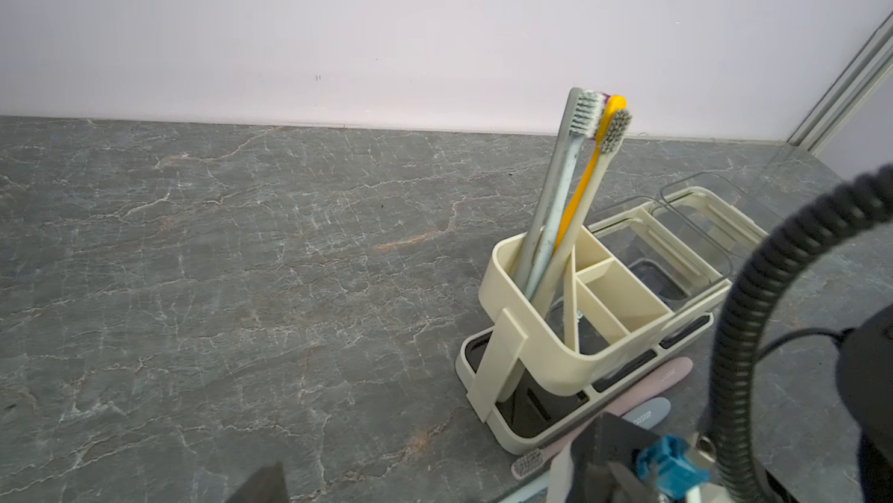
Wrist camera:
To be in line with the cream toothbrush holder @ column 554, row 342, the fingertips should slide 2.3 in to the right.
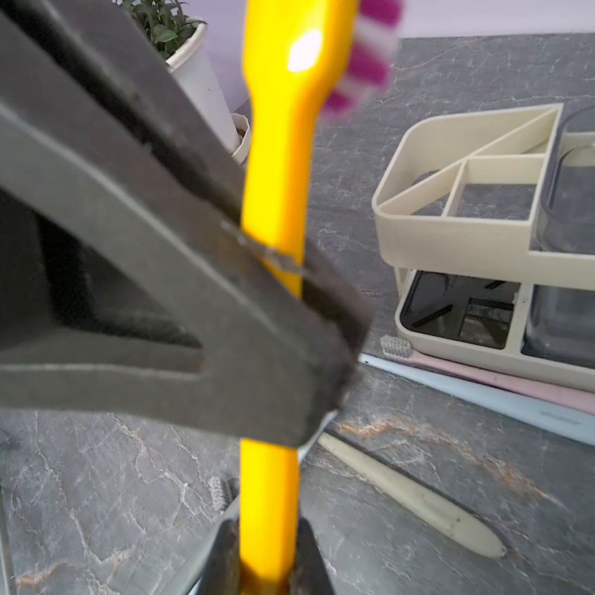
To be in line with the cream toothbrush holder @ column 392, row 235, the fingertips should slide 2.6 in to the right.
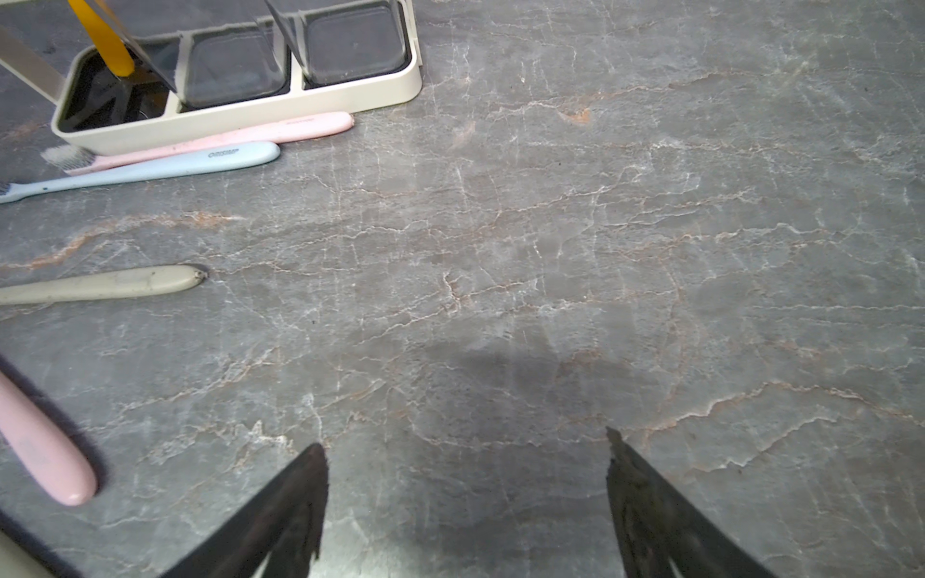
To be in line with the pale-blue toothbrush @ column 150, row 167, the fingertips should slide 7.8 in to the left.
